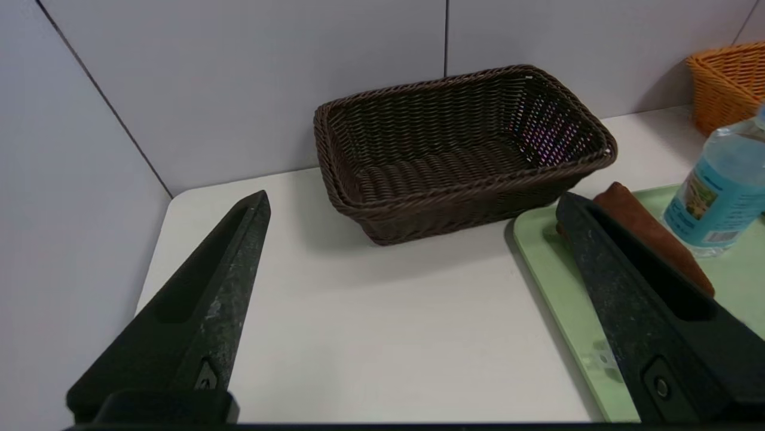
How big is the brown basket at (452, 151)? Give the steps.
Physical size ≈ 29.7 cm
Edge pixels: (323, 179), (599, 121)
Apparent size = √((599 - 323)² + (179 - 121)²) = 282 px
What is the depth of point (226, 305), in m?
0.084
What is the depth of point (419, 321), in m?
0.378
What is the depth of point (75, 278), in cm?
35.8
